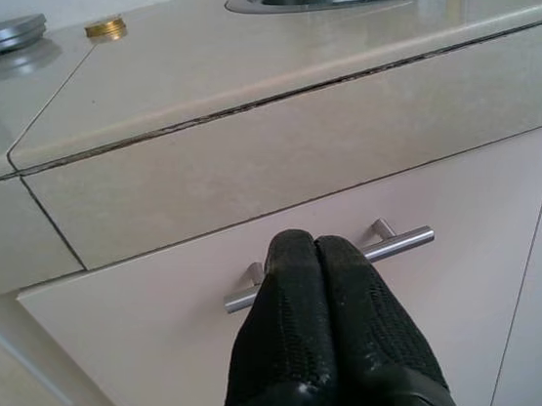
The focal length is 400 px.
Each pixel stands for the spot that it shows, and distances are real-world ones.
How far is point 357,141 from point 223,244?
0.367 feet

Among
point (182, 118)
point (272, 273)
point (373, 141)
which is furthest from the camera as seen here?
point (373, 141)

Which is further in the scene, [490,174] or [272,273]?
[490,174]

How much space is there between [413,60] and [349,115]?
4.7 cm

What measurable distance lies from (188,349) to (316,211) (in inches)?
6.03

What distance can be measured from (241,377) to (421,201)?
26.3 cm

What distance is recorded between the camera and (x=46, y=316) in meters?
0.27

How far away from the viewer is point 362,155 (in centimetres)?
25.3

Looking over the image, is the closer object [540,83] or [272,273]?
[272,273]

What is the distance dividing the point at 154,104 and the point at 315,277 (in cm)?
18.1

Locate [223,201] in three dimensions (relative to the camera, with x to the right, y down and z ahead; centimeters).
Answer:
(-2.9, -0.1, 24.8)

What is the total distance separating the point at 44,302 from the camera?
263 mm

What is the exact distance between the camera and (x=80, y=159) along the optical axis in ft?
0.70

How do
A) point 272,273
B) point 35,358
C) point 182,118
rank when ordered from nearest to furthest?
point 272,273, point 182,118, point 35,358

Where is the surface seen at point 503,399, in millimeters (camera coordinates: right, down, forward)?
(326, 276, 540)

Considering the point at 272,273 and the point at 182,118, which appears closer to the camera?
the point at 272,273

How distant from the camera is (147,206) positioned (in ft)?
0.78

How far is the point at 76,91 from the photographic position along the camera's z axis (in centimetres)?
29.5

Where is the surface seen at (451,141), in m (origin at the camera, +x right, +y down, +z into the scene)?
(0.122, -0.042, 0.264)

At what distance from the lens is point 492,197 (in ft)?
1.02

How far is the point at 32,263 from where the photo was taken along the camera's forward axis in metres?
0.24

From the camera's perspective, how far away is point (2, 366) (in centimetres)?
27.2

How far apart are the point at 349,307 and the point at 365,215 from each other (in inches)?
9.06
